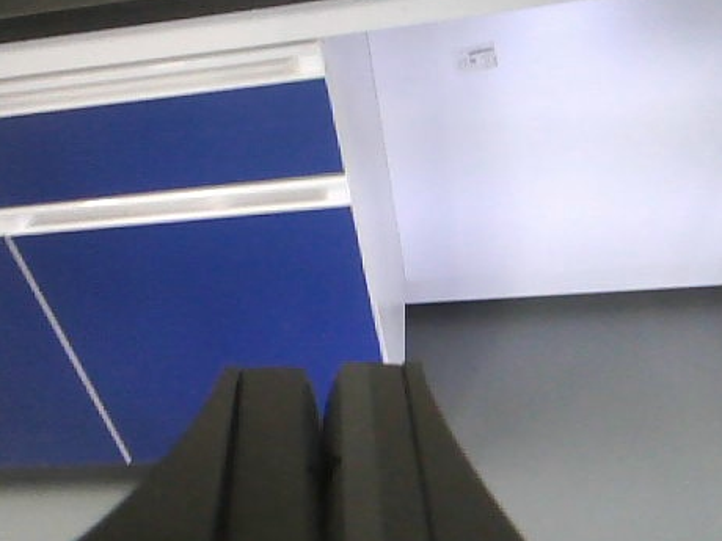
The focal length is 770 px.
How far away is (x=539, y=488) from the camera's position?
3.577 feet

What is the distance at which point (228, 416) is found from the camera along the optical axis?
10.0 cm

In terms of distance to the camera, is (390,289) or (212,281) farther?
(390,289)

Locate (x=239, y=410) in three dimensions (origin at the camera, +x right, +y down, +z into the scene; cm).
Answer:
(-1.6, 1.9, 10.5)

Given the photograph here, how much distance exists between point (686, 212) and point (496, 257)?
0.940 feet

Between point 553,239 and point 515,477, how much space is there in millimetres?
372

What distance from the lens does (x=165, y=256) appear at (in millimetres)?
858

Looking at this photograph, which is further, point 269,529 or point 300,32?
point 300,32

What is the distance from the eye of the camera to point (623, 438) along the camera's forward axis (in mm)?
1124

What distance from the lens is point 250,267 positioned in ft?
2.83

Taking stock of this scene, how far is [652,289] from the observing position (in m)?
1.30

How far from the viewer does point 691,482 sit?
1062 mm

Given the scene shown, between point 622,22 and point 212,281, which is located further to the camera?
point 622,22

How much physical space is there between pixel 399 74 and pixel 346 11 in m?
0.43

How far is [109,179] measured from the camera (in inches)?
31.20

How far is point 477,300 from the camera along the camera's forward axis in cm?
136.2

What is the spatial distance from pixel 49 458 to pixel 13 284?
1.121 ft

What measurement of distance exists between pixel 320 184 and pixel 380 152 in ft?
0.99

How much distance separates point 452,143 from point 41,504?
81.3 cm

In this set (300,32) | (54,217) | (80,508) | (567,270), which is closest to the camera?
(300,32)

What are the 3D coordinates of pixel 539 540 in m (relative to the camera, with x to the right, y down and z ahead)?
(0.228, 0.346, 1.041)

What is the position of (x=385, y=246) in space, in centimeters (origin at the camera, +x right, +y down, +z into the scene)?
(3.4, -3.2, 105.7)

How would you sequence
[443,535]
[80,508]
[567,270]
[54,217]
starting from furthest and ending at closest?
[567,270]
[80,508]
[54,217]
[443,535]
